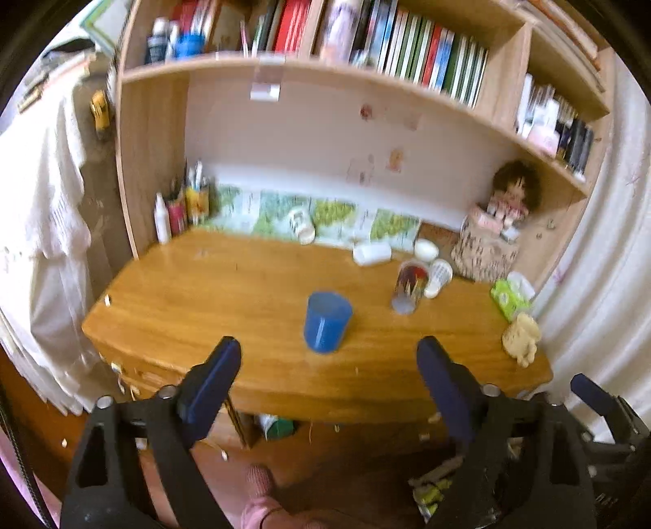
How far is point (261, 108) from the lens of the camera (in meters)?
0.572

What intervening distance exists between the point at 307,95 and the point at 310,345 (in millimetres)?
620

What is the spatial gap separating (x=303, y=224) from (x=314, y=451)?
2.934 feet

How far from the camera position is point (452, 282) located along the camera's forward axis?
0.696 meters

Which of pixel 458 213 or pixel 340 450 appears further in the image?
pixel 340 450

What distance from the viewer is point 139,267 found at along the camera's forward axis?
1.620 feet

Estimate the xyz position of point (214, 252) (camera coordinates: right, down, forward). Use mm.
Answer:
(-287, -50, 596)

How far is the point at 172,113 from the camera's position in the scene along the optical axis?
1.599ft

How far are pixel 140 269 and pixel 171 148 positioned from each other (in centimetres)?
35.4

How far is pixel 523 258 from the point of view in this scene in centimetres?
64.0

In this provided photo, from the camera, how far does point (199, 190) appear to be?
2.059 ft

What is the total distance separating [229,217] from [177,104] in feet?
1.332

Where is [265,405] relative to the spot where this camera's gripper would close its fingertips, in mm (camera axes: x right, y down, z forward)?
(-112, 212, 274)

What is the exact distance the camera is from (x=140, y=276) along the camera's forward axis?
0.472 meters

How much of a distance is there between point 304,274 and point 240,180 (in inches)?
14.59

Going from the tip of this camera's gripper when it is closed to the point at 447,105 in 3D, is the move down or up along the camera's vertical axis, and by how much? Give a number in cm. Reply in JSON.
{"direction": "up", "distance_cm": 31.7}

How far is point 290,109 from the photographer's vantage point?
576 mm

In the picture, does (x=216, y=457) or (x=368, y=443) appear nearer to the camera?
(x=216, y=457)

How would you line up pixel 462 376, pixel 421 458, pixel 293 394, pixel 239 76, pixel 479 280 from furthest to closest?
pixel 421 458
pixel 479 280
pixel 239 76
pixel 293 394
pixel 462 376

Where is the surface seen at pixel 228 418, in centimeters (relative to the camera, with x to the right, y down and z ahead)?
(-24.2, 36.5, 50.8)

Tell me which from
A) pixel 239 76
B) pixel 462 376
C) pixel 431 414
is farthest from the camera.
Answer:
pixel 239 76

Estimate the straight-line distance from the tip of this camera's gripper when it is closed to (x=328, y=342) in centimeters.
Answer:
28.0

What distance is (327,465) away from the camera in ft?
2.629

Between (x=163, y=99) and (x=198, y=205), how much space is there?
1.113 feet

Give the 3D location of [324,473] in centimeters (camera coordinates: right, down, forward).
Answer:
(-0.5, 81.8, 77.1)

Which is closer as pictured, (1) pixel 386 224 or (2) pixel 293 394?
(2) pixel 293 394

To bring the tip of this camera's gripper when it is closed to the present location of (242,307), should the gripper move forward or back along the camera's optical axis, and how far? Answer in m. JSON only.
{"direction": "forward", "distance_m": 0.343}
